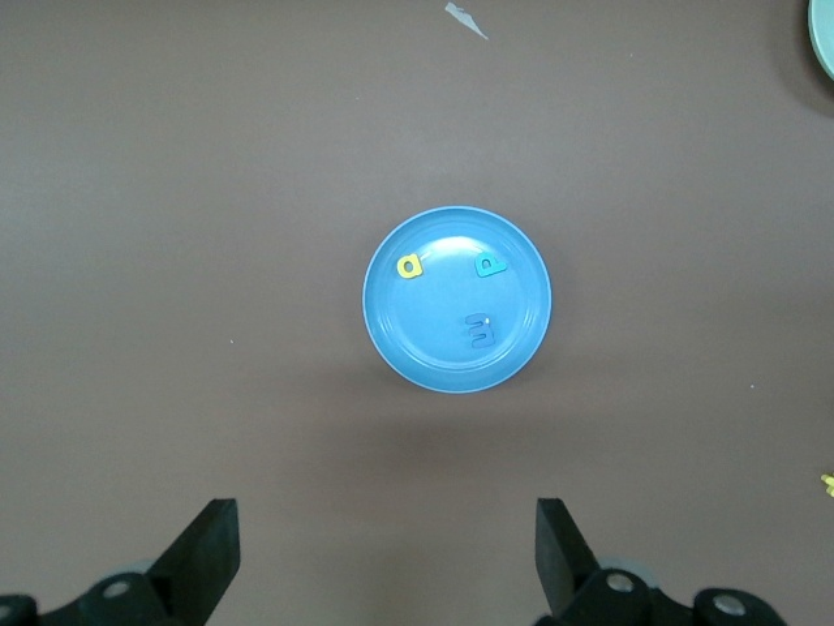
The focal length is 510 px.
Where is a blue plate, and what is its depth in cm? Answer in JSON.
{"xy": [456, 296], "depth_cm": 54.7}
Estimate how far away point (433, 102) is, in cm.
52.6
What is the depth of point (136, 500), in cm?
61.1
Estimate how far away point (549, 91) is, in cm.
51.7
